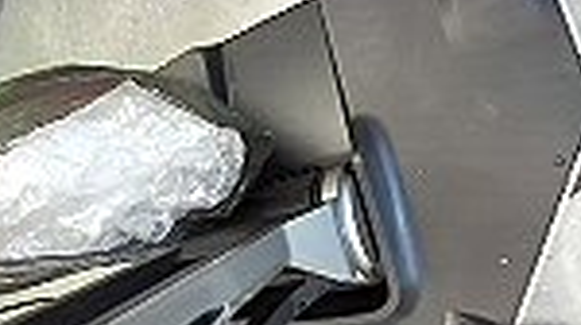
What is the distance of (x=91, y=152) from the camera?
241mm

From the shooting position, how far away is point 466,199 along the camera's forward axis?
1.167ft

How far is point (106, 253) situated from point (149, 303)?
5.44 inches

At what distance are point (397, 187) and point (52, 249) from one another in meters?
0.318

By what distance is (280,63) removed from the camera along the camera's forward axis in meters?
0.509

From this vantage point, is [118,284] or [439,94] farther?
[439,94]

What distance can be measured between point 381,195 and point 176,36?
2.315 feet

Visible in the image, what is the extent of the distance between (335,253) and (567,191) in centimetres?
21.6

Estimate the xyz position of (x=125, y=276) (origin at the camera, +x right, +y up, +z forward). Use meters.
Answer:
(-0.104, -0.073, 0.222)

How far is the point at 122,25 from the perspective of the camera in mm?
916

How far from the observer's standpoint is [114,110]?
0.252 m

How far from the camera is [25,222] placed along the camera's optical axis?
23.7 cm

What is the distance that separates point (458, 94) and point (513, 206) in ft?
0.411

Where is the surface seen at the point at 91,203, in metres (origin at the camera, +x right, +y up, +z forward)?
(-0.142, -0.029, 0.248)

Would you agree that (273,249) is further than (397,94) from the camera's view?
No

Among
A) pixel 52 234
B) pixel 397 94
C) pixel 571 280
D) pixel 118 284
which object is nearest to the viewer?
pixel 118 284

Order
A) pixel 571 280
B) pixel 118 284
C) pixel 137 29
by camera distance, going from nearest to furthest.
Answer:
pixel 118 284, pixel 571 280, pixel 137 29

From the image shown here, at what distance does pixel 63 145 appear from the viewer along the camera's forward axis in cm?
23.5

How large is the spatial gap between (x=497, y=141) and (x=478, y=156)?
0.023m

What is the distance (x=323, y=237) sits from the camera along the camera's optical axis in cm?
31.0

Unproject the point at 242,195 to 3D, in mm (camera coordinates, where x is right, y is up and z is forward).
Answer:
(-48, -33, 351)

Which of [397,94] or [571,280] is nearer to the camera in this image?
[397,94]

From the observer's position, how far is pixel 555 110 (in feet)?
1.063
